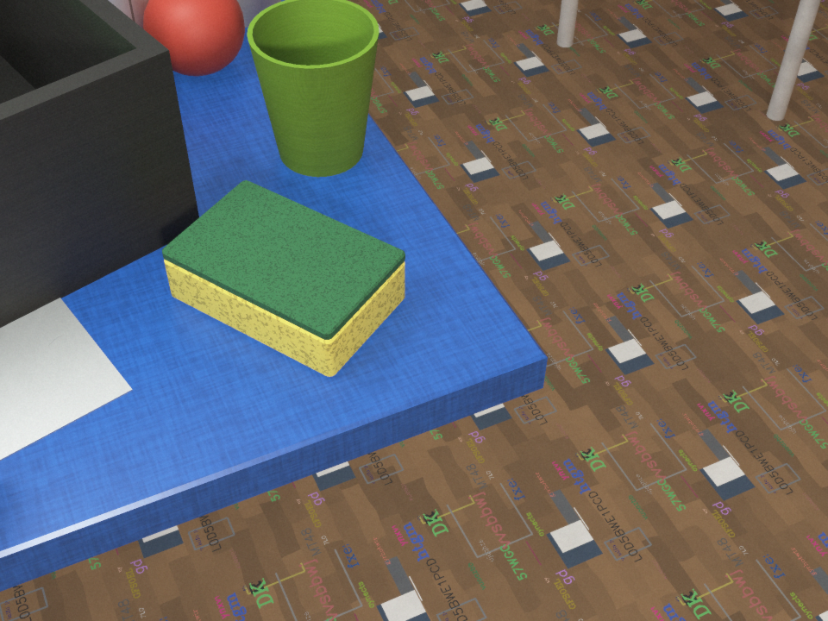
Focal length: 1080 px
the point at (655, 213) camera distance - 158 centimetres.
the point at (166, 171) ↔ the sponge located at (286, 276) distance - 10 centimetres.
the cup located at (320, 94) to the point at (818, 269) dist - 108 centimetres.
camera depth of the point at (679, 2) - 198 centimetres.
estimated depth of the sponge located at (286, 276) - 56 centimetres.
